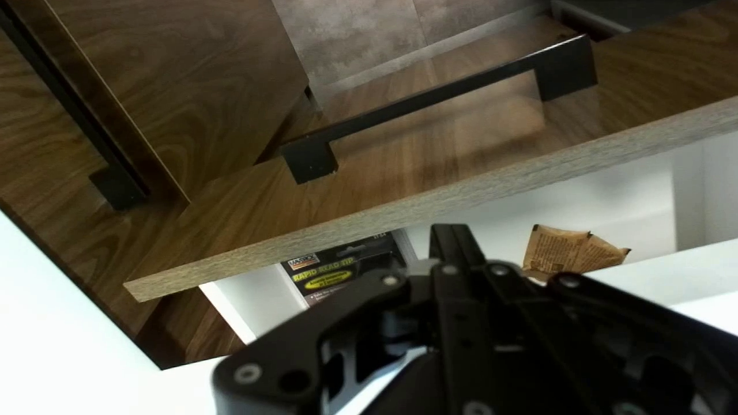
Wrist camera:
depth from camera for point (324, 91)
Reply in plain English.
Along the camera's viewing axis, point (324, 91) is 104.3 centimeters out.
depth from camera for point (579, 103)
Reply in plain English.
Along the camera's viewing axis, point (579, 103) is 26.1 centimeters out.
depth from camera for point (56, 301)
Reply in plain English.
Along the camera's viewing axis, point (56, 301) is 30.2 centimeters out.
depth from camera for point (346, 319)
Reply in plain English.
Along the camera's viewing axis, point (346, 319) is 10.3 centimeters out.
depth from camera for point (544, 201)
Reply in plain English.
Along the camera's viewing axis, point (544, 201) is 36.0 centimeters out.
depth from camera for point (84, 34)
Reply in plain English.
Along the camera's viewing axis, point (84, 34) is 37.6 centimeters out.
